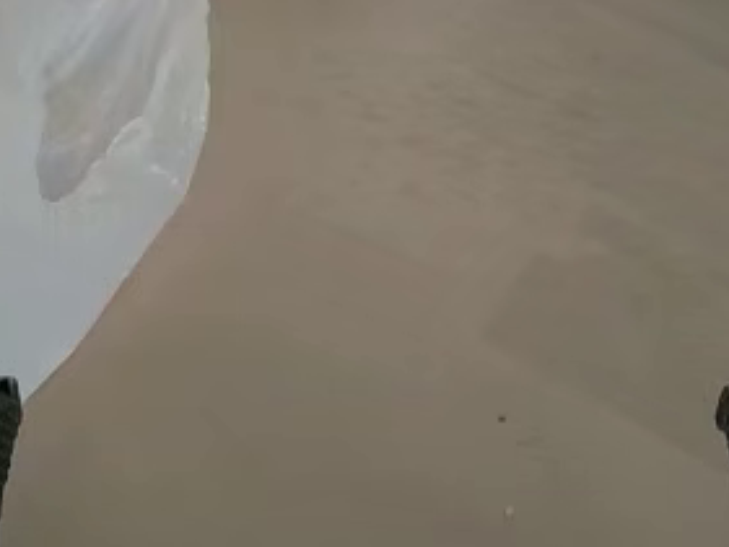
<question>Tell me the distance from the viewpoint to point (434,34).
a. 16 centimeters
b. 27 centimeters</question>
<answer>b.</answer>
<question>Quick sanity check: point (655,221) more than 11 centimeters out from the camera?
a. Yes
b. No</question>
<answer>a.</answer>
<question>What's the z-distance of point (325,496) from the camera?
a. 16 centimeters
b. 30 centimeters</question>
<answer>a.</answer>
